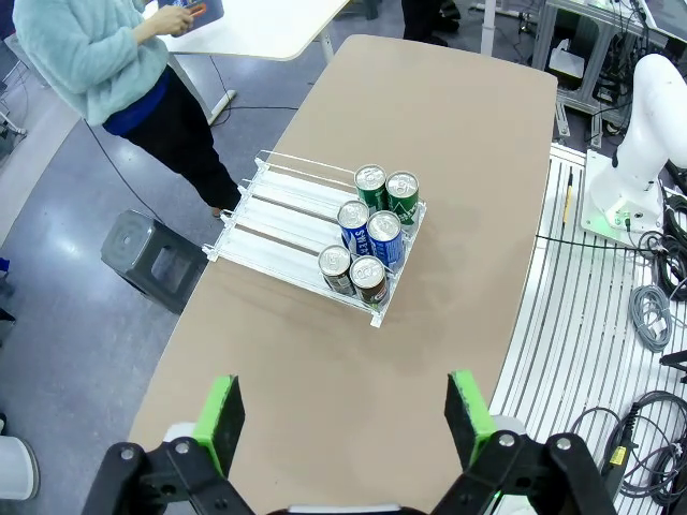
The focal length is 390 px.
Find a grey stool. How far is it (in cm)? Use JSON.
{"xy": [136, 240], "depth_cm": 142.7}
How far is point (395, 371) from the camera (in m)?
0.63
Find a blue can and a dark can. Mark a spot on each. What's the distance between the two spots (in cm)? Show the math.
Blue can: at (384, 235), depth ~ 56.8 cm
Dark can: at (335, 258), depth ~ 58.6 cm
Offset in the image plane ~ 8.1 cm
Depth offset = 58.6 - 56.8 = 1.8 cm
Straight-line distance = sqrt(offset in the image plane**2 + depth offset**2) = sqrt(8.1**2 + 1.8**2) = 8.3 cm
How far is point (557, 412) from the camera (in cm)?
66.2
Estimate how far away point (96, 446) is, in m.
1.50
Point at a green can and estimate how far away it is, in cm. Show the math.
Position in the image: (402, 182)
Edges: (389, 199), (418, 199)
Size in pixels = 418 - 389 = 29 px
Real size ~ 4.7 cm
Distance from the camera = focal length * real size / size in pixels = 390 * 4.7 / 29 = 63.2 cm
